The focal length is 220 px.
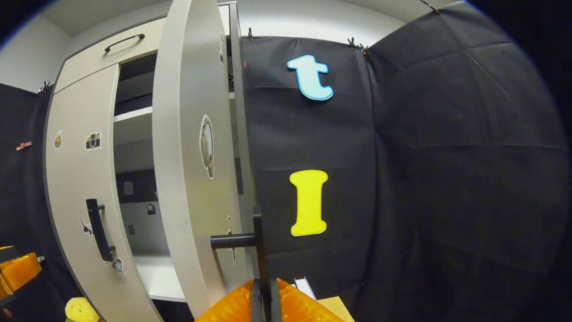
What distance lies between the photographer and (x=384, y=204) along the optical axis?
716mm

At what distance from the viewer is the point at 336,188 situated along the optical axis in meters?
0.701

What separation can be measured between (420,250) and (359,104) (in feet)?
2.087

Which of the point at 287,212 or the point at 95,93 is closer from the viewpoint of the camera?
the point at 95,93

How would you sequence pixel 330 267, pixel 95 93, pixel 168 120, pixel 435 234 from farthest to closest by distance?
pixel 330 267, pixel 435 234, pixel 95 93, pixel 168 120

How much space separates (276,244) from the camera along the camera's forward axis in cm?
62.9

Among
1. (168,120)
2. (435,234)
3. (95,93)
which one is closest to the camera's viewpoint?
(168,120)

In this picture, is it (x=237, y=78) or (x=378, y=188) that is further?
(x=378, y=188)

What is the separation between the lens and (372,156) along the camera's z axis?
29.69 inches

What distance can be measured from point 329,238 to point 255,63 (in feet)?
2.465

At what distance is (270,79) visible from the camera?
680mm

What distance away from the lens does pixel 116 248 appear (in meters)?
0.182

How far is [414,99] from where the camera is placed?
1.889 feet

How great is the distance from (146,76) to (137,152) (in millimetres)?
262

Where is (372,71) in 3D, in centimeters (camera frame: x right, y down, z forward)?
(38.1, -44.9, 77.9)

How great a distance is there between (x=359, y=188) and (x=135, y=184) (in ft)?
2.420

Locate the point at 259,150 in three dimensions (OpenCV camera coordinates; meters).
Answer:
(-0.080, -0.036, 0.646)

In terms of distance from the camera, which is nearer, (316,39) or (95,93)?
(95,93)

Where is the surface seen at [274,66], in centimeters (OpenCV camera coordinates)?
(-2.9, -39.2, 69.1)

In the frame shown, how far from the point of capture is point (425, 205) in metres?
0.546

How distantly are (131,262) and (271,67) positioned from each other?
0.748 m

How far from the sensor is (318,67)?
0.725 m

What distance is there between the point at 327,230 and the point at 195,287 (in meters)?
0.657
